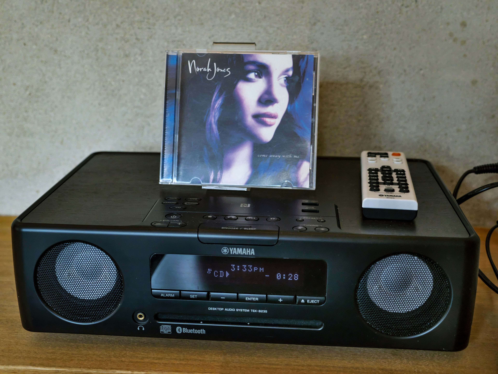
Is the '0:28' track time display located at 238,274 or the cd jewel case located at 240,118 the nearer one?
Answer:
the '0:28' track time display
For this image, determine the depth of the point at 125,119. A rough figure will do.
Answer:
~74 cm
From where this photo was taken, how far away is the black stereo unit located at 245,260? A rough figure will do.
Answer:
~51 cm
